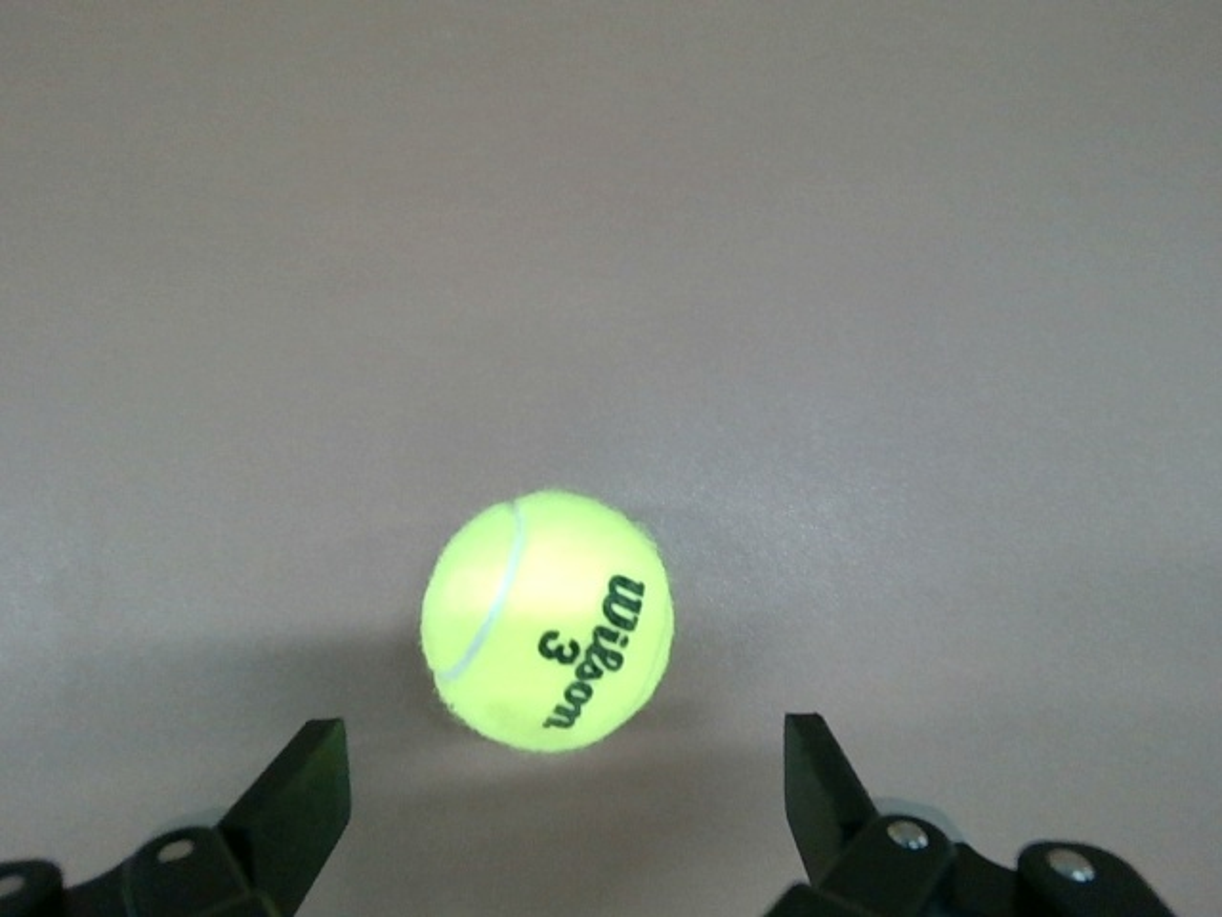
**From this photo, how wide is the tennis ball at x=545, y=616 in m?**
0.064 m

